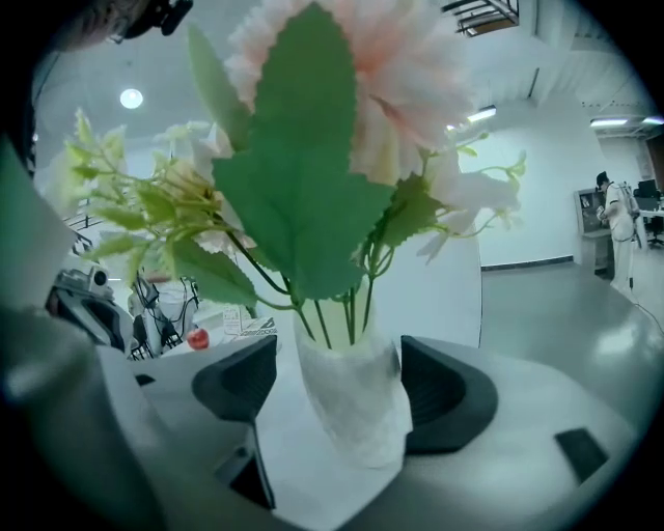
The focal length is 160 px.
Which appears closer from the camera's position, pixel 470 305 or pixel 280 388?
pixel 470 305

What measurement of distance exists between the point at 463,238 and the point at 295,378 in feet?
1.24

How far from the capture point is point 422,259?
0.766 ft

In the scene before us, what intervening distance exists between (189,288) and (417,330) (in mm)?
2372

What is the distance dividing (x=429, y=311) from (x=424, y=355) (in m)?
0.22

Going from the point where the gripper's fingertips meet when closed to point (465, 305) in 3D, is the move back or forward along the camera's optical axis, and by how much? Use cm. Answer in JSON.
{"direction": "forward", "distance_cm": 8.8}

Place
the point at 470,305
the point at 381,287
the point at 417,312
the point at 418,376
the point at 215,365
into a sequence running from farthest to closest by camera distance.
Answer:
the point at 381,287, the point at 417,312, the point at 470,305, the point at 418,376, the point at 215,365

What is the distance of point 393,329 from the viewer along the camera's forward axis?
0.30m

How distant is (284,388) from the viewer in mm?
235

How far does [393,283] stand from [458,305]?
0.12 meters

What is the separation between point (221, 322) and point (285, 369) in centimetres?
99.3

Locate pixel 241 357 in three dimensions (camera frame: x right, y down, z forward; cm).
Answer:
(-4.0, 4.2, 5.5)

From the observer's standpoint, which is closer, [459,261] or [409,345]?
[409,345]

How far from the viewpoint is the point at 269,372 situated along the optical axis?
7.2 cm

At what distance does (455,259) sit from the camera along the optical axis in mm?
196

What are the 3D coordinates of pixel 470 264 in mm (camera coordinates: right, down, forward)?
(196, 7, 182)

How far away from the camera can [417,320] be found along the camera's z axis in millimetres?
257

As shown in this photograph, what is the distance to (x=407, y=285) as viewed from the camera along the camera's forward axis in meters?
0.26

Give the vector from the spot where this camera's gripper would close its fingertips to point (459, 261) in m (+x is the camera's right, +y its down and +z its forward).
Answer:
(0.191, -0.050, 0.087)

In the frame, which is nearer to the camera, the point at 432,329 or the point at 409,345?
the point at 409,345

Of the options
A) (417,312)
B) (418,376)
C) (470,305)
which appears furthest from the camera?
(417,312)

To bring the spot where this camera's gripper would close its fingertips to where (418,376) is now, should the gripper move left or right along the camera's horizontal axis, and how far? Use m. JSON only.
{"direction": "right", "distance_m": 0.051}

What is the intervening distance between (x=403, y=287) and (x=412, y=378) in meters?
0.22

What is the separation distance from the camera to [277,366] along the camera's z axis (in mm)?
304

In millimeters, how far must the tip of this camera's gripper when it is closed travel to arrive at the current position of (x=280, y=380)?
262

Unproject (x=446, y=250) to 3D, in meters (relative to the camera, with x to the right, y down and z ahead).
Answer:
(0.169, -0.014, 0.204)

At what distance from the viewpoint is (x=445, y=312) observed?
0.22m
